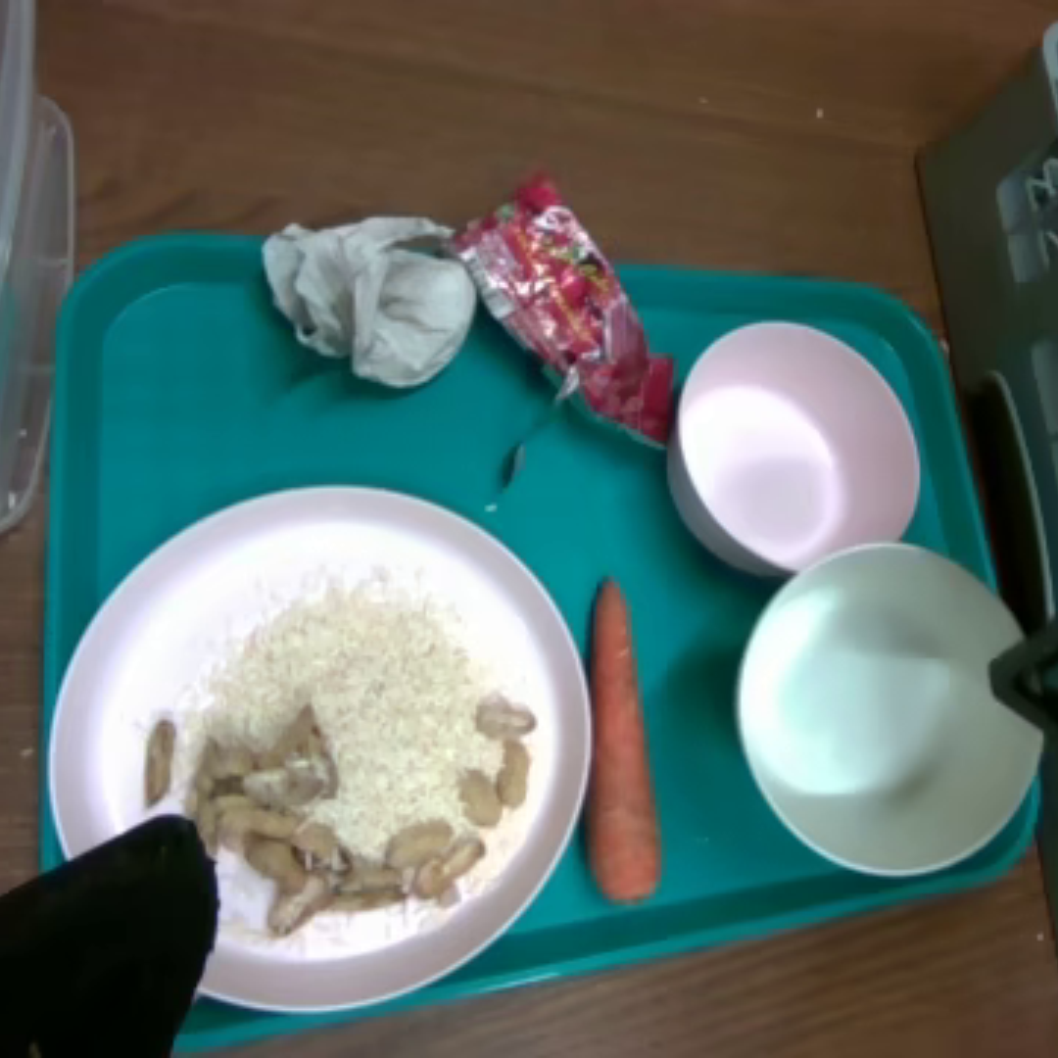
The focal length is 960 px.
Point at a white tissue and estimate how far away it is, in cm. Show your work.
Position in the image: (377, 298)
Edge pixels: (284, 314), (474, 293)
Apparent size = √((474 − 284)² + (314 − 293)²) = 191 px
Real size ≈ 7.5 cm
Distance = focal length × real size ÷ apparent size = 960 × 7.5 ÷ 191 = 37.7 cm
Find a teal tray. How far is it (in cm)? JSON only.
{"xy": [207, 415], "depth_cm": 38.1}
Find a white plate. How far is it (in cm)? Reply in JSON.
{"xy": [245, 559], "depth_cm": 35.8}
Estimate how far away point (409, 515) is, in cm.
38.0
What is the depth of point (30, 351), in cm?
35.6
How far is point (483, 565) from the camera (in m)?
0.387
